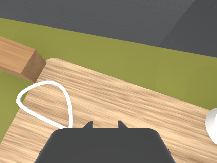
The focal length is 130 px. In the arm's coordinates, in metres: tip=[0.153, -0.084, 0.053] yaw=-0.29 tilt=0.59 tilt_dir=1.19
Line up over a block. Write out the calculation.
Block: pixel (20, 60)
Where the gripper would land: (104, 122)
Offset right in the picture ≈ -0.094 m
Offset up in the picture ≈ 0.064 m
Picture right, in the arm's axes = (cos(yaw), sin(yaw)) = (cos(-0.29), sin(-0.29)) = (0.958, -0.286)
Picture up, in the arm's axes = (-sin(yaw), cos(yaw)) = (0.286, 0.958)
Move = offset right × picture right + offset up × picture up = -0.094 × (0.958, -0.286) + 0.064 × (0.286, 0.958) = (-0.072, 0.088) m
Goal = tip + move = (0.153, -0.084) + (-0.072, 0.088) = (0.081, 0.004) m
Length of the move = √((-0.072)² + 0.088²) = 0.114 m
Already lined up (within 0.02 m)? 0.114 ≥ 0.02, so no
